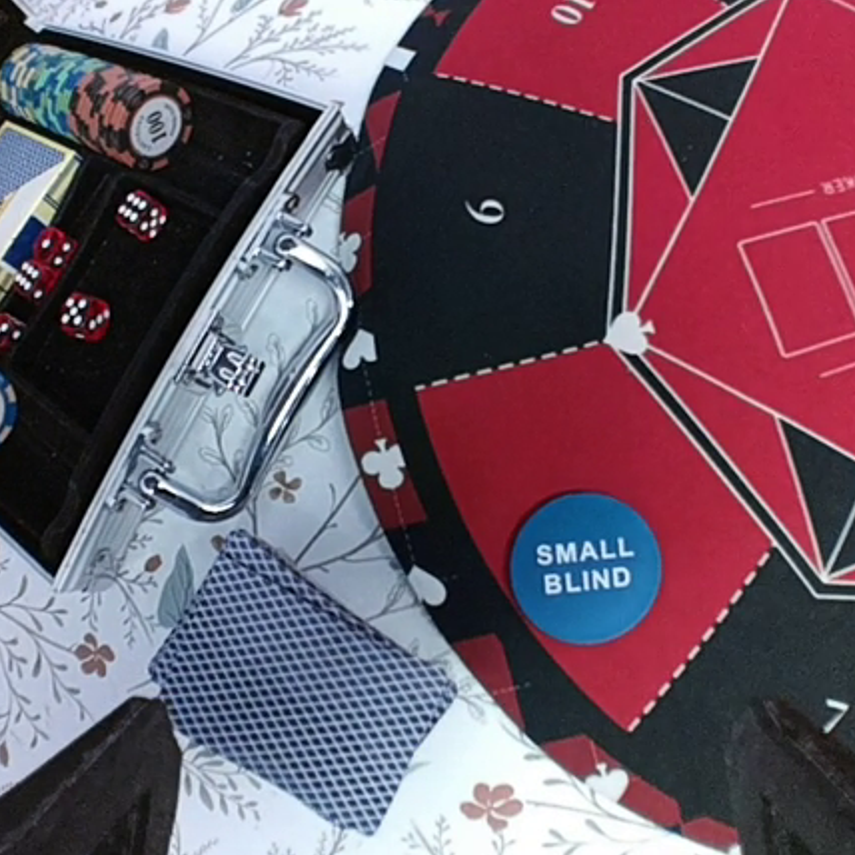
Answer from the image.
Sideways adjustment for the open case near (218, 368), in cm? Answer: 8.0 cm to the left
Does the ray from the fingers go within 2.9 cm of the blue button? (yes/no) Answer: no
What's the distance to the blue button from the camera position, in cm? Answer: ~21.0 cm
